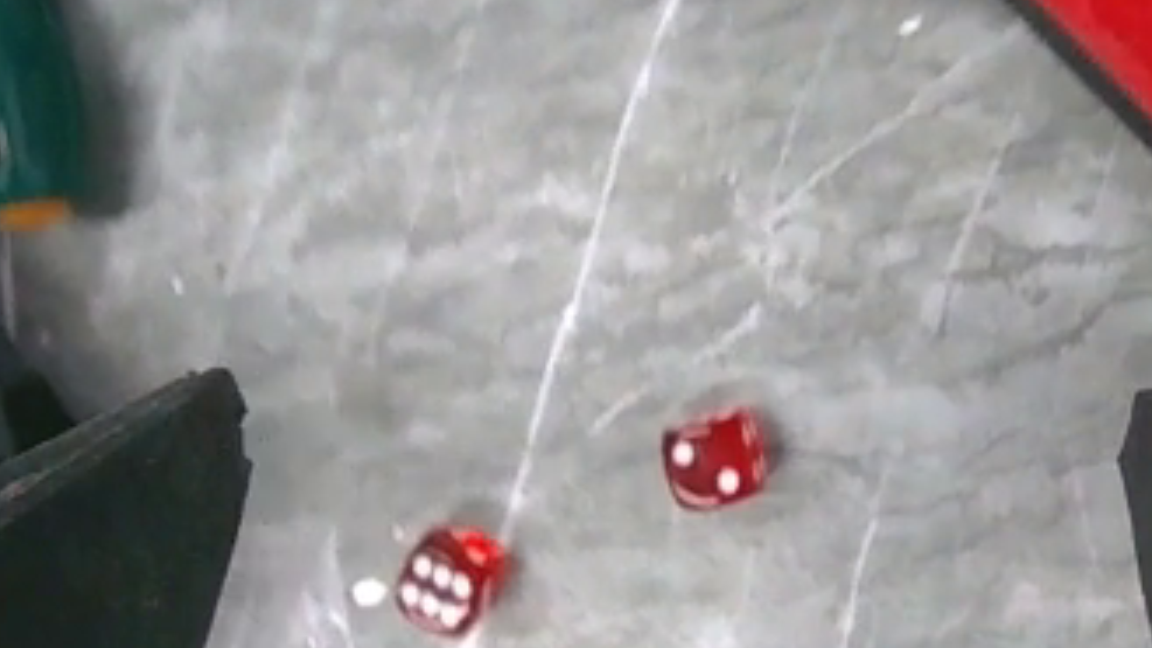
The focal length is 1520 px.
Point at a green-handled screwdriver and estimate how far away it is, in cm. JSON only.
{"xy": [12, 71], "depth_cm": 32.5}
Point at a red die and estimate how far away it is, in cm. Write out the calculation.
Position in the image: (453, 565)
Edges: (424, 630), (474, 529)
Apparent size = sqrt((474 - 424)^2 + (630 - 529)^2) = 113 px
Physical size: about 2.3 cm
Distance from the camera = focal length * physical size / apparent size = 1520 * 2.3 / 113 = 30.9 cm
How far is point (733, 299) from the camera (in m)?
0.323
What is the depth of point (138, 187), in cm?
34.6
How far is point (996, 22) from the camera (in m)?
0.311
